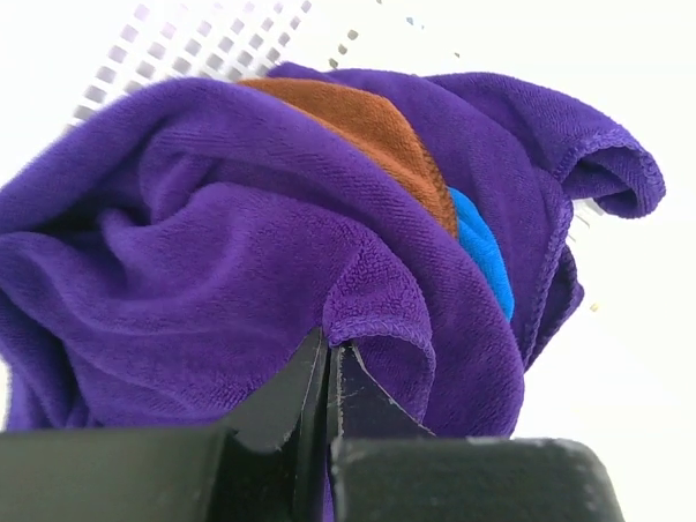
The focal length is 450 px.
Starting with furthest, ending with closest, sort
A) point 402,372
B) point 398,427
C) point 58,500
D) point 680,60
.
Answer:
1. point 680,60
2. point 402,372
3. point 398,427
4. point 58,500

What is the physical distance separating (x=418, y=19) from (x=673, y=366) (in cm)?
21.5

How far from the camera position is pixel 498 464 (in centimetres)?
3.2

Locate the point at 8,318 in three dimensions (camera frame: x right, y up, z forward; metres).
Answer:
(-0.139, -0.023, 0.184)

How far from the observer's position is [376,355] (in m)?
0.14

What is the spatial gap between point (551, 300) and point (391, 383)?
0.09m

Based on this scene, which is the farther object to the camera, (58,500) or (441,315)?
(441,315)

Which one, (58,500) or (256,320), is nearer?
(58,500)

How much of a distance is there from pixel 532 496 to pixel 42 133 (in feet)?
0.77

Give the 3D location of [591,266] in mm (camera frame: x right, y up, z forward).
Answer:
(120, -3, 218)

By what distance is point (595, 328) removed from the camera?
0.715 ft

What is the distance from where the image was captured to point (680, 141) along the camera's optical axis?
0.20 m

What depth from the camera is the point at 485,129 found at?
0.20 metres

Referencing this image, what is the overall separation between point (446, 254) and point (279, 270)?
0.06m

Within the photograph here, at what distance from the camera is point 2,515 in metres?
0.03

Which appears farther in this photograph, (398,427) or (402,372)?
(402,372)

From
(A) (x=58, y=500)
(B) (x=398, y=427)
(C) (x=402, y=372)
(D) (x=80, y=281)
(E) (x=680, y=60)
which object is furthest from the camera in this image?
(E) (x=680, y=60)

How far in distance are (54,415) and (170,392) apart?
0.259ft

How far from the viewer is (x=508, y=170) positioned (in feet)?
0.62

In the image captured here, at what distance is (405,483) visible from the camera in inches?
1.23

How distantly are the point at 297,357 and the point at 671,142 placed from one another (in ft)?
0.67

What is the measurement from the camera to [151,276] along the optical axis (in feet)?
0.53

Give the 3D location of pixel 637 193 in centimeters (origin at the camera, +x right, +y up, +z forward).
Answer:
(11.3, 2.6, 17.2)
